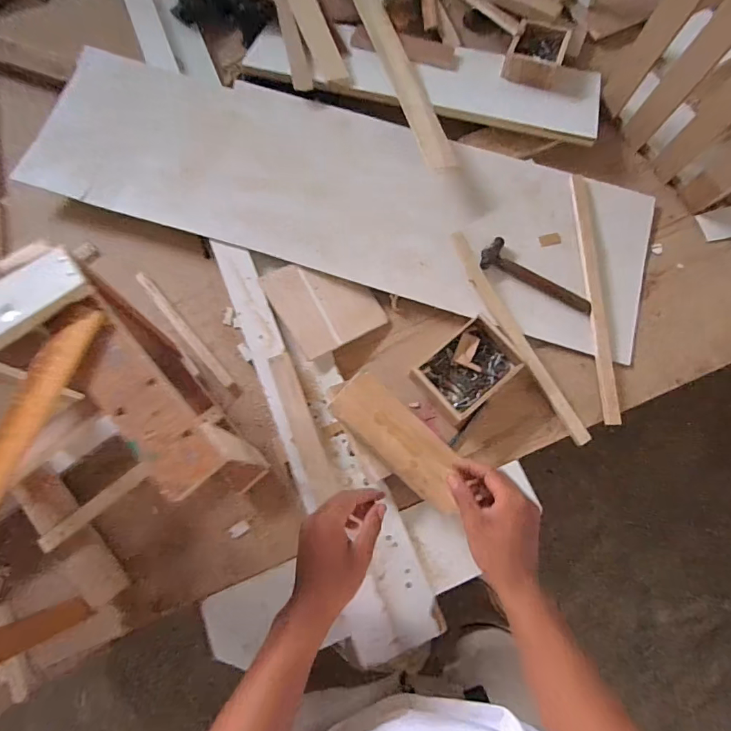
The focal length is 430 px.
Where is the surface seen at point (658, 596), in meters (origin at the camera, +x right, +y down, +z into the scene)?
(0.853, 0.670, 1.313)

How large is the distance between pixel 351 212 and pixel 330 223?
0.040 m

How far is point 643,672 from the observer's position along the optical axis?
1.264 m

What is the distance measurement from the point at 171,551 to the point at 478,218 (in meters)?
0.715

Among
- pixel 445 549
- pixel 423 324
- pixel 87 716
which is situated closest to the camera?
pixel 445 549

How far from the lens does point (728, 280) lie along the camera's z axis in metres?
0.727

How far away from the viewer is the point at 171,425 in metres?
0.356

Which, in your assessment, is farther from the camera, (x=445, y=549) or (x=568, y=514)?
(x=568, y=514)

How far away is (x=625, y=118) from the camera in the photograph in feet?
2.539

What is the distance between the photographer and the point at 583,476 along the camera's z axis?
4.708 ft

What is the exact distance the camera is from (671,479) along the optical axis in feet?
4.603

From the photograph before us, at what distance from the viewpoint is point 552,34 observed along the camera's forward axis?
793 mm

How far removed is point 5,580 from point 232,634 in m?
0.319

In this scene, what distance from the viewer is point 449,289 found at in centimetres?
70.2

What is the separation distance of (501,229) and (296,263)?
355mm

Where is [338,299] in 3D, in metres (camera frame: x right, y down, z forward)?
(-0.045, -0.107, 0.690)

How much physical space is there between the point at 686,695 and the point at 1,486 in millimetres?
1675

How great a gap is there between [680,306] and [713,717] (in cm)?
121.3

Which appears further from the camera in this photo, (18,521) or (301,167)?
(301,167)

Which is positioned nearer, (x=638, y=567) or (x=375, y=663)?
(x=375, y=663)

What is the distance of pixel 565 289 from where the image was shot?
70.9 centimetres

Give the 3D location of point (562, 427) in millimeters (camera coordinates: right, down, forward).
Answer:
(297, 92, 666)

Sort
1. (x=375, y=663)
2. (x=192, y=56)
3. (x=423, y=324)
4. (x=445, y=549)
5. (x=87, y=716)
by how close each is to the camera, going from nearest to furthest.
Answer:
1. (x=375, y=663)
2. (x=445, y=549)
3. (x=423, y=324)
4. (x=192, y=56)
5. (x=87, y=716)
